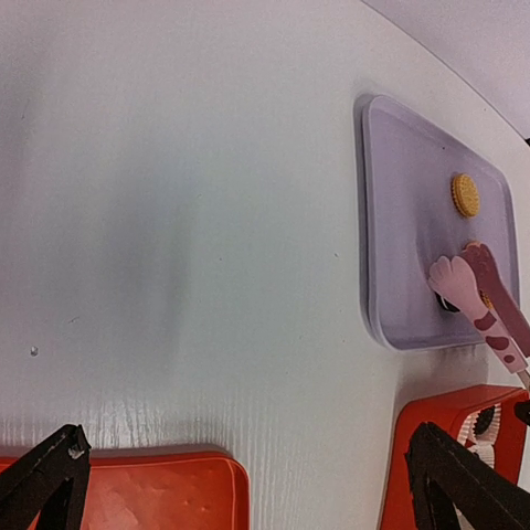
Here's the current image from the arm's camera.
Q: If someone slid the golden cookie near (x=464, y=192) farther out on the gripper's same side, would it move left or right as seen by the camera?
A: right
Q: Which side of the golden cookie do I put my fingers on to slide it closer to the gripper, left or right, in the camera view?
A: right
